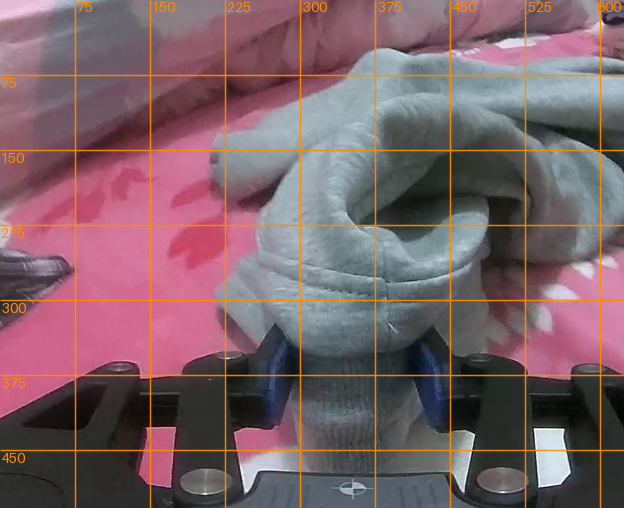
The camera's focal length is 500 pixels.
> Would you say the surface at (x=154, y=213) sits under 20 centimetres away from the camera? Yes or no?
no
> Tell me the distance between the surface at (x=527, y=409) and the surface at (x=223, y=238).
29.9 centimetres
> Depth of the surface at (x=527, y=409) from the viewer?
7.9 centimetres
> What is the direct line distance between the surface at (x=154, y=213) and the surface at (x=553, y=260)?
31.5 centimetres
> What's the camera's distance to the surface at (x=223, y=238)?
35.8 centimetres
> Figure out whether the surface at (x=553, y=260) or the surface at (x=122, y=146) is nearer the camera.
the surface at (x=553, y=260)
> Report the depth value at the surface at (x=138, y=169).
51.2 centimetres
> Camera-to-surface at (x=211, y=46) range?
55.2 centimetres
